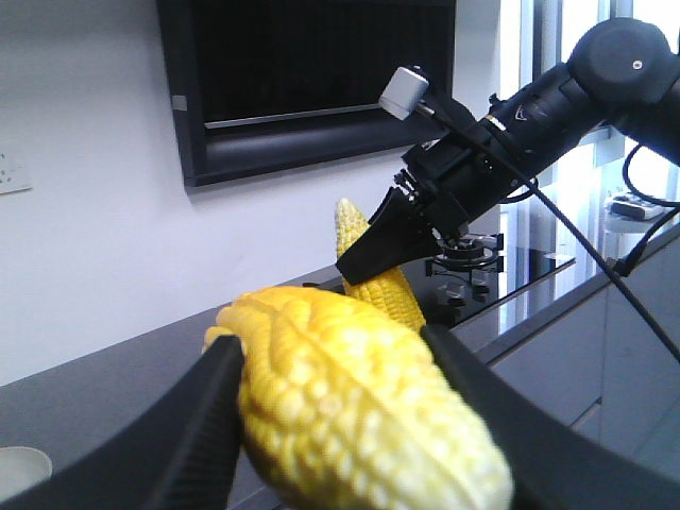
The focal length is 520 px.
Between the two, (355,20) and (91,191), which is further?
(355,20)

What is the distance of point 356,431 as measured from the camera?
7.0 centimetres

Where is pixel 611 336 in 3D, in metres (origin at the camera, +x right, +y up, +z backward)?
(0.598, -0.208, -1.103)

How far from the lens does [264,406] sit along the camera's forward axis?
8.5 centimetres

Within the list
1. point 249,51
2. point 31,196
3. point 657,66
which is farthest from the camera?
point 249,51

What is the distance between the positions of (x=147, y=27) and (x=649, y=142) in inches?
29.88

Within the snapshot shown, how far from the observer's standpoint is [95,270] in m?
0.854

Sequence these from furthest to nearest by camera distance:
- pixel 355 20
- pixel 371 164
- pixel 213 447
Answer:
pixel 371 164
pixel 355 20
pixel 213 447

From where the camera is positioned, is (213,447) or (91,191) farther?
(91,191)

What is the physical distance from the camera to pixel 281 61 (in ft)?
3.196

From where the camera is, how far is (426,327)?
10.3 cm

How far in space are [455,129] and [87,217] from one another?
2.159ft

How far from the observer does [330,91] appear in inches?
42.35

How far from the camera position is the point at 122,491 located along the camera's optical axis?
0.207ft

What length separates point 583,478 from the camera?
0.201ft

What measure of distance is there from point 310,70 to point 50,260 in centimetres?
57.9

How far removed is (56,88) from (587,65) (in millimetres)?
720

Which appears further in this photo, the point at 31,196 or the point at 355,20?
the point at 355,20

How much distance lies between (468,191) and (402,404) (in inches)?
12.60

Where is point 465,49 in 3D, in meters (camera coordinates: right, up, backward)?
(0.380, 0.508, -1.419)

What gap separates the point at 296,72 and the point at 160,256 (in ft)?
1.409

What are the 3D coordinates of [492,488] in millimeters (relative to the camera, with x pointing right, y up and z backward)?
(19, -28, -60)

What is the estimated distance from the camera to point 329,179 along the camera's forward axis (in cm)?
120.4
